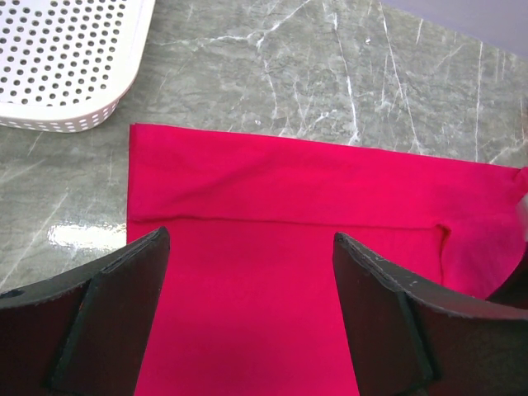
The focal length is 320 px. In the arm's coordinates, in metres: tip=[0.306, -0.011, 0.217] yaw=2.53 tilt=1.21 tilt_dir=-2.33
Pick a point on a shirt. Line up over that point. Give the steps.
Shirt: pixel (330, 182)
Where the gripper would land: (188, 271)
Offset right in the image ≈ 0.168 m
Offset up in the image ≈ 0.117 m
Image right, in the arm's axes = (cos(yaw), sin(yaw)) = (cos(2.53), sin(2.53)) = (-0.819, 0.574)
Image up, in the arm's axes = (-sin(yaw), cos(yaw)) = (-0.574, -0.819)
Move = offset right × image right + offset up × image up = 0.168 × (-0.819, 0.574) + 0.117 × (-0.574, -0.819) = (-0.205, 0.001) m
New position = tip + move = (0.306, -0.011) + (-0.205, 0.001) = (0.101, -0.010) m
Length of the move = √((-0.205)² + 0.001²) = 0.205 m
Lined up before moving (within 0.02 m)? 0.205 ≥ 0.02, so no
